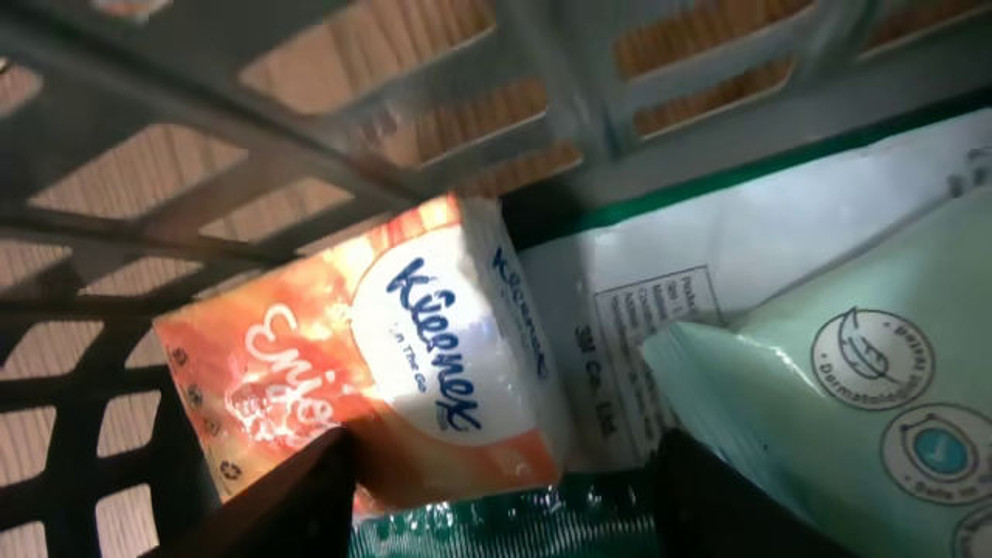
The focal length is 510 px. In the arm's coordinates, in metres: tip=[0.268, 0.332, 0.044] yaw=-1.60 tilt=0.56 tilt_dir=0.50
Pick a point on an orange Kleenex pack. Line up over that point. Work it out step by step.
Orange Kleenex pack: pixel (380, 341)
Spot straight below the gripper: (495, 457)
Error right in the image ~ -0.014 m
Error up in the image ~ 0.023 m
Image right, in the arm's axes = (cos(yaw), sin(yaw)) = (cos(-1.60), sin(-1.60)) = (-0.029, -1.000)
Image up, in the arm's axes = (-sin(yaw), cos(yaw)) = (1.000, -0.029)
Move = error right * image right + error up * image up = -0.014 * (-0.029, -1.000) + 0.023 * (1.000, -0.029) = (0.023, 0.013) m
Target = tip + move = (0.268, 0.332) + (0.023, 0.013) = (0.291, 0.345) m
Distance to move = sqrt(0.023**2 + 0.013**2) = 0.026 m
Lined up before moving (within 0.02 m)? 0.026 >= 0.02, so no
